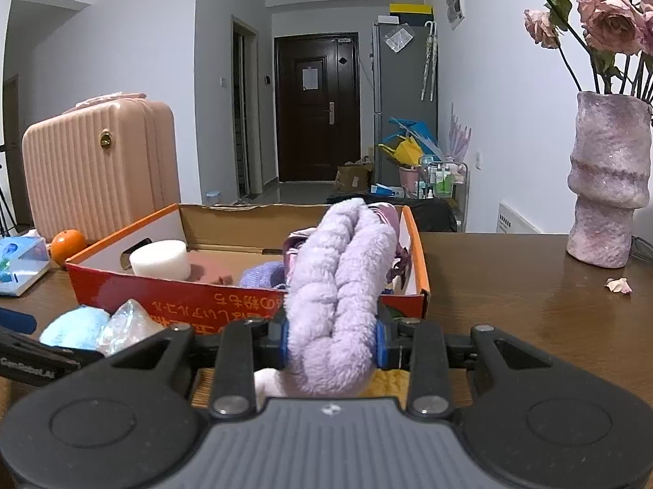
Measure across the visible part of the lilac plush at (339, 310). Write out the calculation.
Actual size ≈ 3.4 cm
Opposite edges: (286, 293), (376, 322)
Apparent size = √((376 - 286)² + (322 - 293)²) = 95 px
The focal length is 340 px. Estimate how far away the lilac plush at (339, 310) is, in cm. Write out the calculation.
Distance from the camera = focal length × actual size / apparent size = 340 × 3.4 / 95 = 12.2 cm
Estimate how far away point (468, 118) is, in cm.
183.6
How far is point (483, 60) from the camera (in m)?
1.460
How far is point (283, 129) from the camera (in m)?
4.693
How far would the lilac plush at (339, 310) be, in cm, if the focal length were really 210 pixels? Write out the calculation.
Distance from the camera = focal length × actual size / apparent size = 210 × 3.4 / 95 = 7.5 cm
